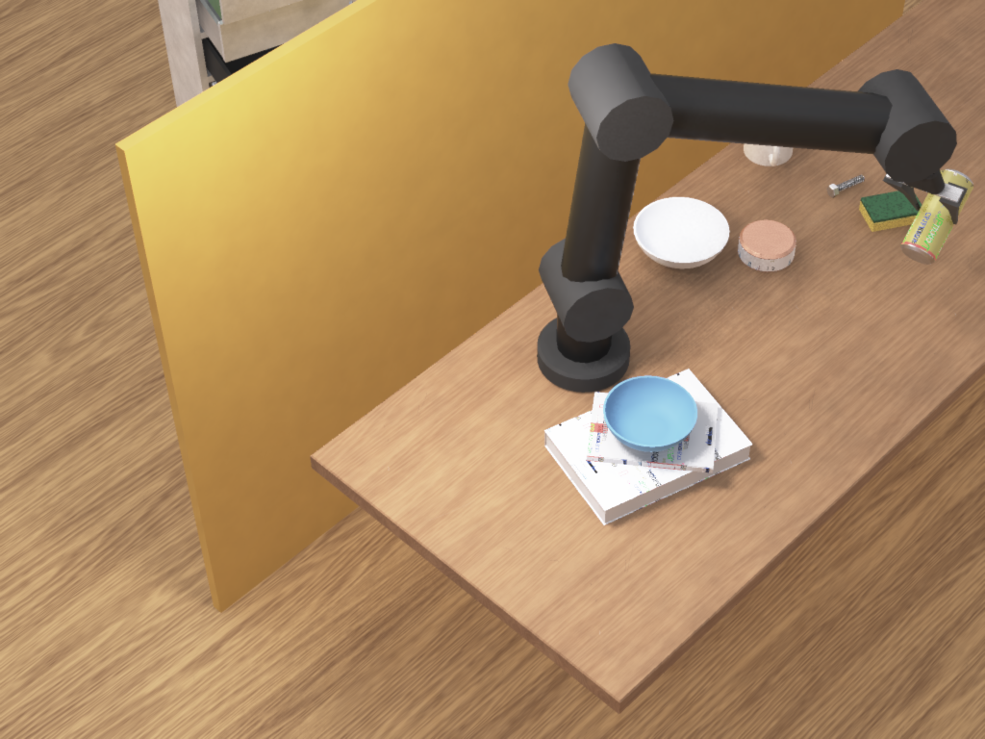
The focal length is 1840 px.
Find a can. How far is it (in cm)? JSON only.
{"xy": [767, 245], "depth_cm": 274.6}
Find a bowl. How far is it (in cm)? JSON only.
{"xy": [681, 232], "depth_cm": 281.3}
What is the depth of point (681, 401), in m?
2.498
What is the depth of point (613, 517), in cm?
243.9
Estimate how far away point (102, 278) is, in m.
3.716
